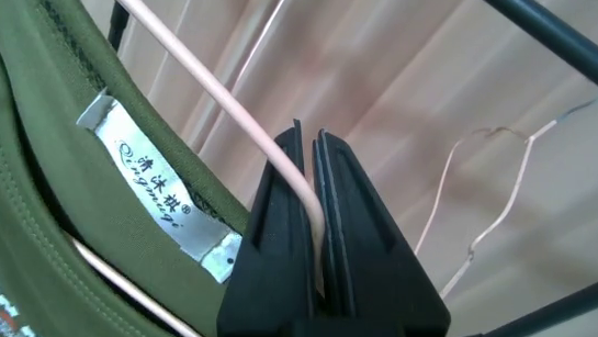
Query: distance camera the surface at (585, 155)
a: 33.0 inches b: 22.8 inches
Result: b: 22.8 inches
Query: How far away does the surface at (593, 213) sit from the point where this was shot?
a: 42.2 inches b: 13.6 inches c: 24.0 inches d: 7.7 inches
Result: c: 24.0 inches
Query: Distance of the surface at (306, 17) from the lens?
a: 18.5 inches b: 26.8 inches c: 12.7 inches
Result: b: 26.8 inches
Query: So is the surface at (378, 6) further from the camera than 20 inches, would you say?
a: Yes b: No
Result: a: Yes
Query: Now find how far the surface at (593, 213) is from the surface at (474, 56).
a: 12.8 inches b: 6.8 inches
Result: a: 12.8 inches
Query: Need depth of the surface at (395, 11) from the camera.
a: 11.0 inches b: 23.9 inches
Result: b: 23.9 inches
Query: Measure the straight-line distance from the surface at (378, 6) to the surface at (585, 155).
a: 24.8 inches b: 16.2 inches
Result: b: 16.2 inches
